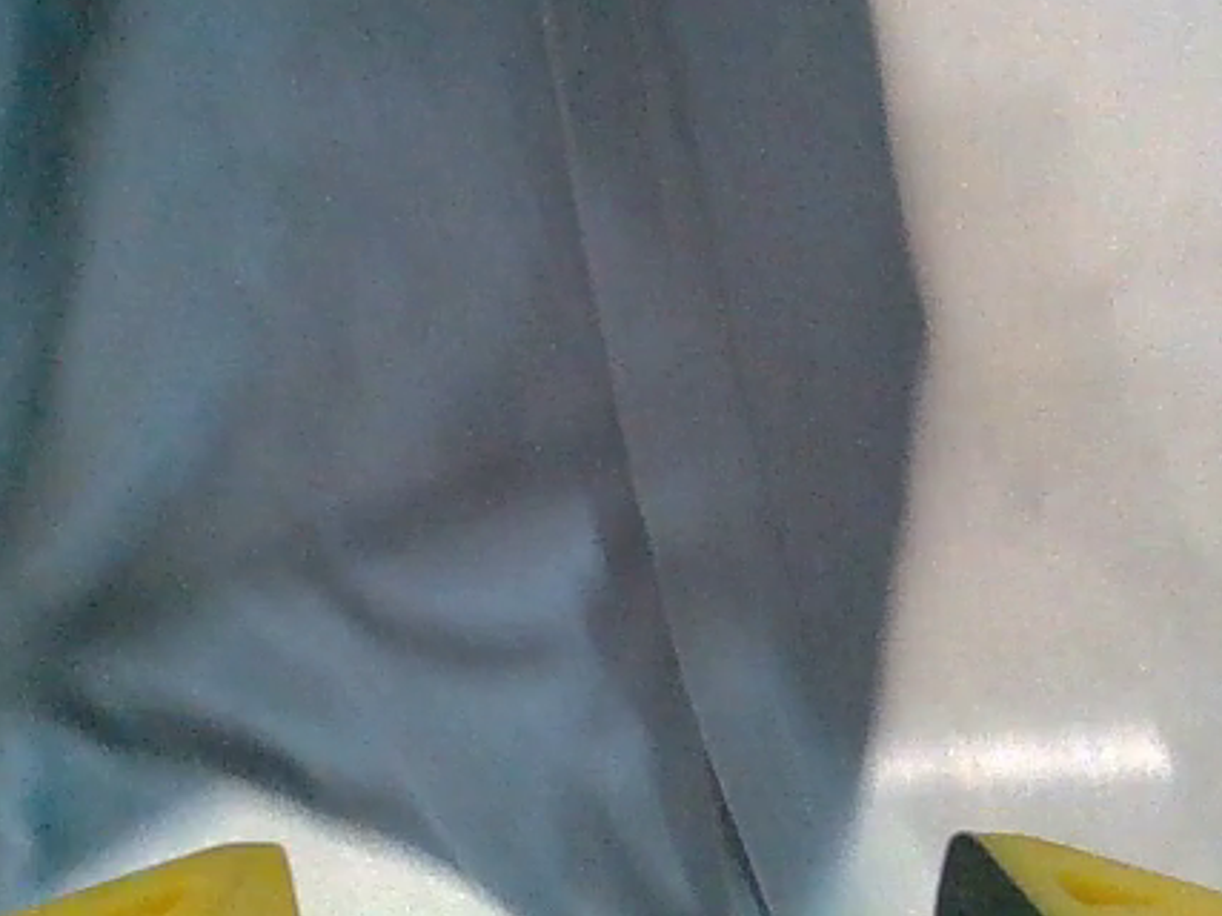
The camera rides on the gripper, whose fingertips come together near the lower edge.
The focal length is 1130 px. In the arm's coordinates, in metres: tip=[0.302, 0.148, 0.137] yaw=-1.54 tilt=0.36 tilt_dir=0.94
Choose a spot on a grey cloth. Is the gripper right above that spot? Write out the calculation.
Grey cloth: pixel (310, 310)
Where the gripper would land: (805, 497)
Error right in the image ~ -0.103 m
Error up in the image ~ 0.034 m
Image right, in the arm's axes = (cos(yaw), sin(yaw)) = (cos(-1.54), sin(-1.54)) = (0.031, -1.000)
Image up, in the arm's axes = (-sin(yaw), cos(yaw)) = (1.000, 0.031)
Move = error right * image right + error up * image up = -0.103 * (0.031, -1.000) + 0.034 * (1.000, 0.031) = (0.031, 0.104) m
Target = tip + move = (0.302, 0.148) + (0.031, 0.104) = (0.333, 0.252) m
Distance to move = sqrt(0.031**2 + 0.104**2) = 0.109 m
Lined up (within 0.02 m)? 0.109 >= 0.02, so no
